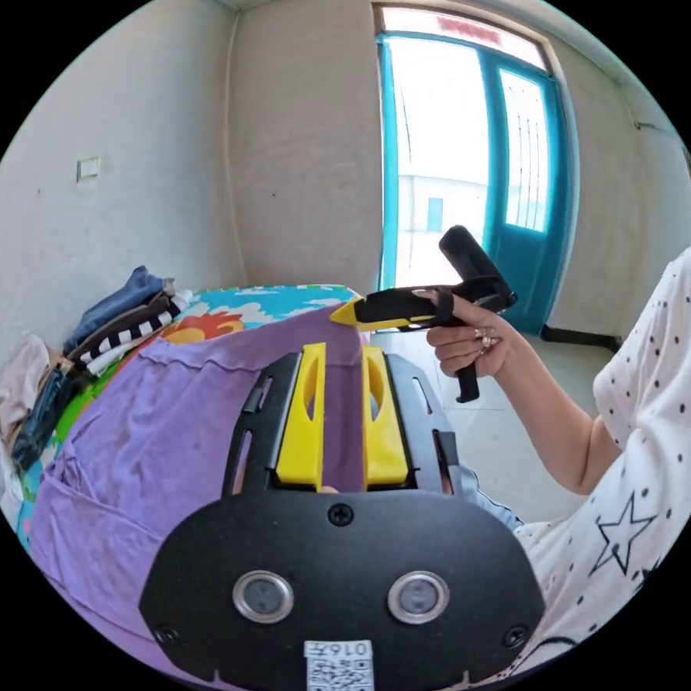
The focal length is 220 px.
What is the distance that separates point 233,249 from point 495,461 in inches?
99.10

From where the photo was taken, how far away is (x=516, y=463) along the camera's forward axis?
0.943 m

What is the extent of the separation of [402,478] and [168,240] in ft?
5.471

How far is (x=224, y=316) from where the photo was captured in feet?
2.128

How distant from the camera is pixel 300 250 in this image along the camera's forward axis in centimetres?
168.9

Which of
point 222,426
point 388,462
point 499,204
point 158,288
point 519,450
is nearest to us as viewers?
point 388,462

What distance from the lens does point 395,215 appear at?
143.2 centimetres

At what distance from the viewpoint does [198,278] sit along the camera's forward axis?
1.360 m

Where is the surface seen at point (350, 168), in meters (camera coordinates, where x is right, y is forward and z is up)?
(0.040, 1.272, 1.274)

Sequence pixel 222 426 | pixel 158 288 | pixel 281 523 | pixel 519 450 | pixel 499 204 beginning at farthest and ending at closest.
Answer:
pixel 499 204, pixel 519 450, pixel 158 288, pixel 222 426, pixel 281 523

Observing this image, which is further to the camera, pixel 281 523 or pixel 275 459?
pixel 275 459

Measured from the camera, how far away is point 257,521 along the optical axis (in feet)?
0.139

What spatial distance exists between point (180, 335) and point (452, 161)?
2120 millimetres

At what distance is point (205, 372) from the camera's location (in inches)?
15.62

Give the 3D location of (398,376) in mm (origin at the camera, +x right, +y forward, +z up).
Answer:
(24, 97, -14)

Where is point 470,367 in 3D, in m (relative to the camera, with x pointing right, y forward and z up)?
(0.130, 0.206, -0.024)

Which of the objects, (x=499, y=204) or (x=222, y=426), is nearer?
(x=222, y=426)

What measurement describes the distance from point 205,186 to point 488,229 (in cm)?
233.4

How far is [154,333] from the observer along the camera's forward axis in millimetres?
601

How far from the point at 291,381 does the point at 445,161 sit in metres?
2.069

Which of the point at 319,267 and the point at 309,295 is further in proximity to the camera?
the point at 319,267

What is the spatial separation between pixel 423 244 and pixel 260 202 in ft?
4.739

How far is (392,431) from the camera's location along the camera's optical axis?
0.243ft
